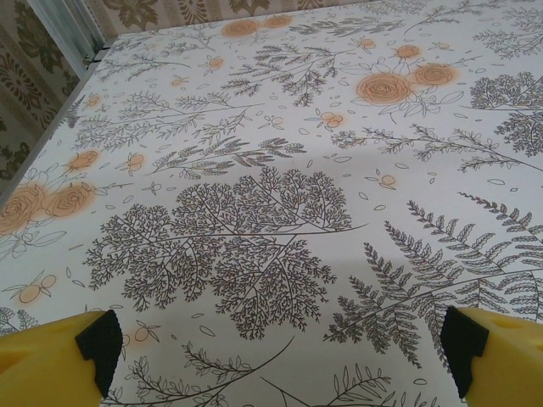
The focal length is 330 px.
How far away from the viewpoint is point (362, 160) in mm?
210

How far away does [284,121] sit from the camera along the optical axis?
0.245 m

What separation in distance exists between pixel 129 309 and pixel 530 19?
382mm

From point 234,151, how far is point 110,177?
0.091m

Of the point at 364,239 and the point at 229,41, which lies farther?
the point at 229,41

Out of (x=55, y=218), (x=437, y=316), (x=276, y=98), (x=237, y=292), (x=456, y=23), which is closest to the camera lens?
(x=437, y=316)

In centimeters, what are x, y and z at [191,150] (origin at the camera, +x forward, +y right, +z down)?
(24.1, -6.0, -3.9)

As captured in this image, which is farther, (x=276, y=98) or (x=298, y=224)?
(x=276, y=98)

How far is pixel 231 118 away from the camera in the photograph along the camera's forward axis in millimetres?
257

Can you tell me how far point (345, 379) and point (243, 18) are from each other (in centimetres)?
40.6

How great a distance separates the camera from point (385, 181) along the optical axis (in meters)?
0.198

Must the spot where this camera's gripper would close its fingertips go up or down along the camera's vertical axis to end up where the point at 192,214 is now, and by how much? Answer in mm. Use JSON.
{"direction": "up", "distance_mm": 28}

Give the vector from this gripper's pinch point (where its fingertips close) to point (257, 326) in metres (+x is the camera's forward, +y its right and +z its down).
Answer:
(0.063, -0.010, 0.024)

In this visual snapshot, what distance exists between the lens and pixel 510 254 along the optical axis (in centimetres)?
16.0

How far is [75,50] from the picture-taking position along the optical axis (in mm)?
413

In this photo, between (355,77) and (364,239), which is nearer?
(364,239)

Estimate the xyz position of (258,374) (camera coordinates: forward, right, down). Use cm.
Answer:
(14.4, -0.7, 7.4)

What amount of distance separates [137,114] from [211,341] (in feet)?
0.681

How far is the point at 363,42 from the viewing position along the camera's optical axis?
0.975 ft

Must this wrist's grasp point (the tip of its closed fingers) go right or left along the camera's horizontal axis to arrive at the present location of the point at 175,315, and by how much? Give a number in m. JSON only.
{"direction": "left", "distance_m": 0.052}

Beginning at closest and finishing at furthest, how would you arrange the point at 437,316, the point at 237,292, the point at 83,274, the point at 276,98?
the point at 437,316
the point at 237,292
the point at 83,274
the point at 276,98

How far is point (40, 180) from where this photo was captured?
245 mm

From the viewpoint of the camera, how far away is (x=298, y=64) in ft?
0.954

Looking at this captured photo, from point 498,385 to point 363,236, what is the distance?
10.7 centimetres

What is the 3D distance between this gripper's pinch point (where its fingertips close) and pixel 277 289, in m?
0.073

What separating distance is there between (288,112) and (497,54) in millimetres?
173

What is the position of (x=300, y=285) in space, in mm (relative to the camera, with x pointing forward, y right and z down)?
(166, 13, 41)
